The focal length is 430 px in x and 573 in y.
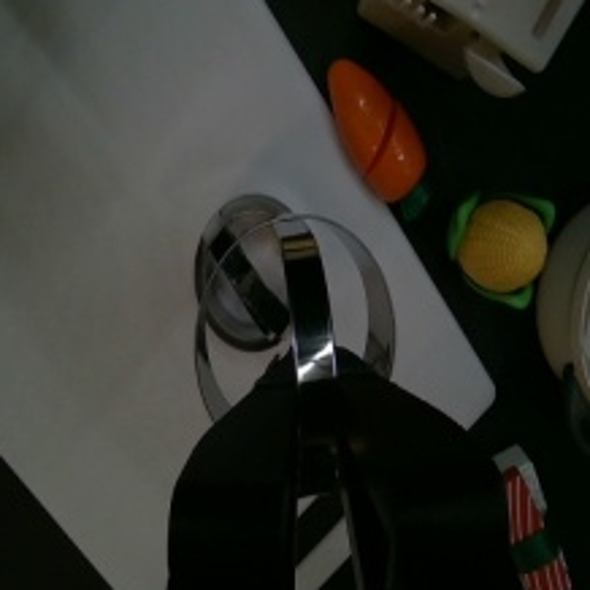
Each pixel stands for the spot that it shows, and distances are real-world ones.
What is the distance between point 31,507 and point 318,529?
201 mm

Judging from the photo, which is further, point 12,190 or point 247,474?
point 12,190

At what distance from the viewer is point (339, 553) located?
0.299m

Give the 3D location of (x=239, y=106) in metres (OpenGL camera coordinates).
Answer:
(-0.035, 0.089, -0.271)

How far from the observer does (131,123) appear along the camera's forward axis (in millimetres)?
269

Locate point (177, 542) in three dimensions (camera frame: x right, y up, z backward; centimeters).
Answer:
(-2.0, -3.1, -7.0)

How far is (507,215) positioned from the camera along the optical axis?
228 millimetres

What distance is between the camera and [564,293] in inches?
10.02

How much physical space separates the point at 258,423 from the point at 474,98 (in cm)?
25.4

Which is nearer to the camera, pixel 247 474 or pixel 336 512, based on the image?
pixel 247 474

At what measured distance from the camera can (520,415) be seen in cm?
30.2

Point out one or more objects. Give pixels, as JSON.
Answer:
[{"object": "nested rings", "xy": [234, 271]}, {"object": "held ring", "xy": [296, 299]}]

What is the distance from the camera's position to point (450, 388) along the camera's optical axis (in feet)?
0.971

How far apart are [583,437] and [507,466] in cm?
4.9

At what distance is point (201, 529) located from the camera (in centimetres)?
7.0

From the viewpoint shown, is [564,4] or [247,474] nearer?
[247,474]

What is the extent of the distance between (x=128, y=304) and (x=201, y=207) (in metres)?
0.068

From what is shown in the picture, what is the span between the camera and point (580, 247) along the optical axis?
10.11 inches
